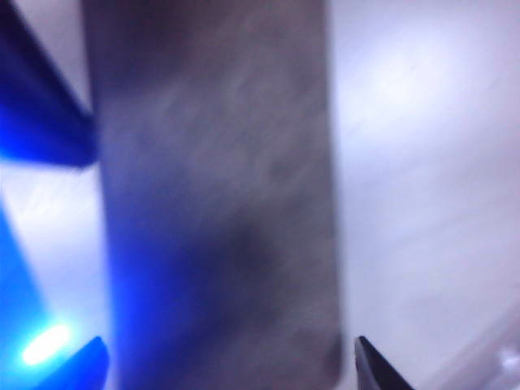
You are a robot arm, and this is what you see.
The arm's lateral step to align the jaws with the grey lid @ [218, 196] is 9 mm to the left.
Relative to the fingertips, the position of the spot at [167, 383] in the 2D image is lower.
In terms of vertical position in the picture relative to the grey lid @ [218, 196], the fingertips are further down.
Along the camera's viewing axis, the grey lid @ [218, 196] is 138 mm out.
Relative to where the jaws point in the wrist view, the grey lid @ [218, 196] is 9 mm up.
